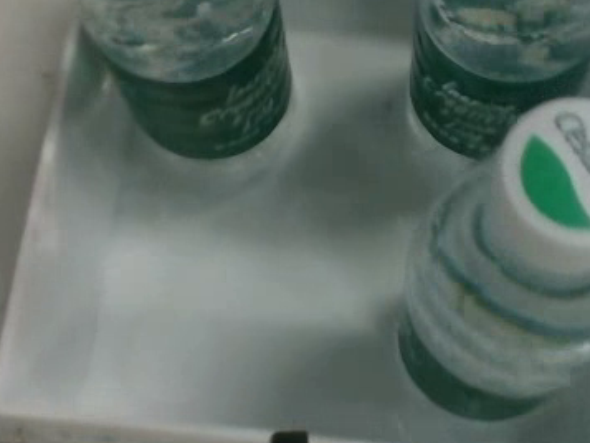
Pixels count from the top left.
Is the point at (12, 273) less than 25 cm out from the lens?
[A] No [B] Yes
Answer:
[A] No
